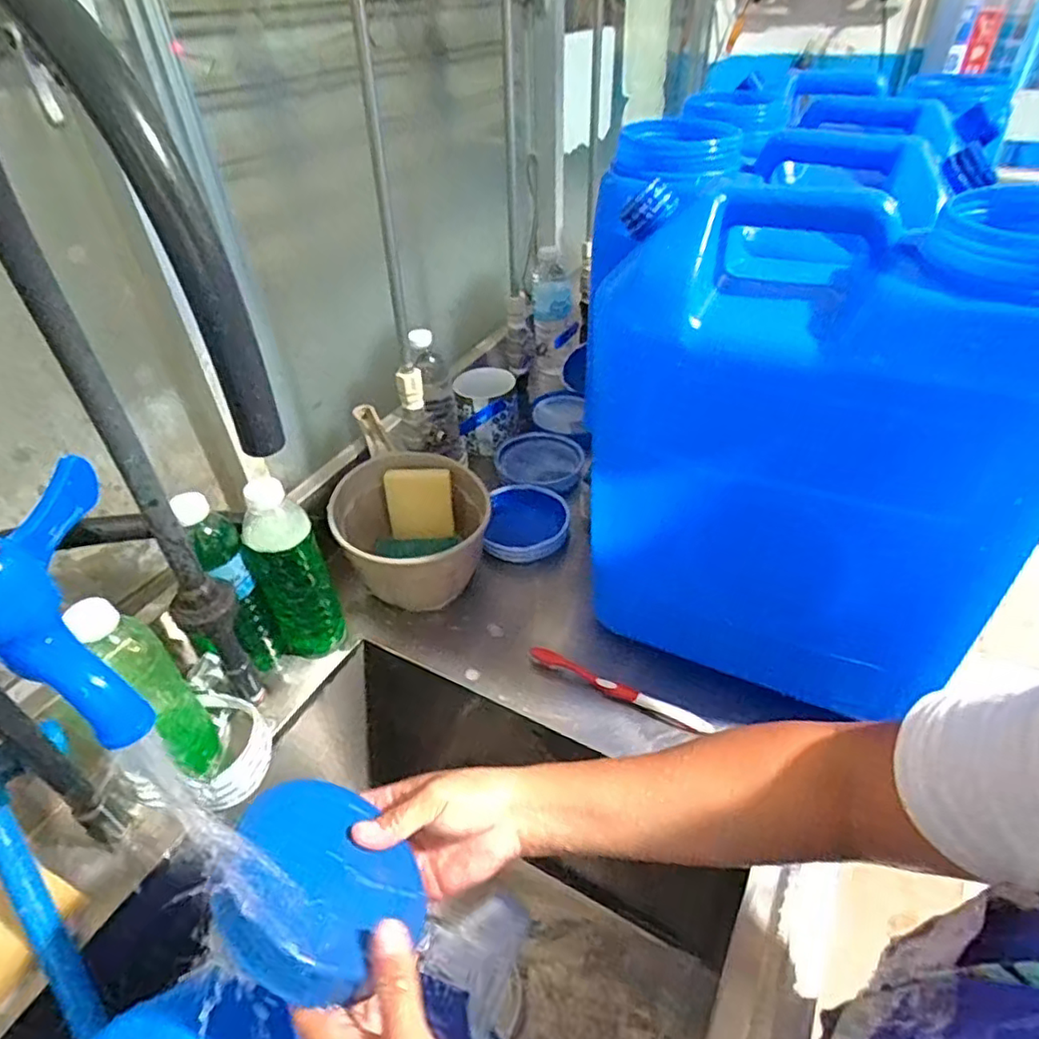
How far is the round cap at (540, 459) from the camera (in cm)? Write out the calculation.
Edge pixels: (496, 452), (586, 469)
Actual span ≈ 13.0 cm
Span in pixels = √((586 - 496)² + (469 - 452)²) = 92 px
Focal length ≈ 630 px
Distance from the camera = focal length × actual span / span in pixels = 630 × 13.0 / 92 = 89.0 cm
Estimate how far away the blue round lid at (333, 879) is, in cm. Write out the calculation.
Edge pixels: (317, 779), (317, 1007)
Actual span ≈ 12.8 cm
Span in pixels = 1007 - 779 = 228 px
Distance from the camera = focal length × actual span / span in pixels = 630 × 12.8 / 228 = 35.4 cm
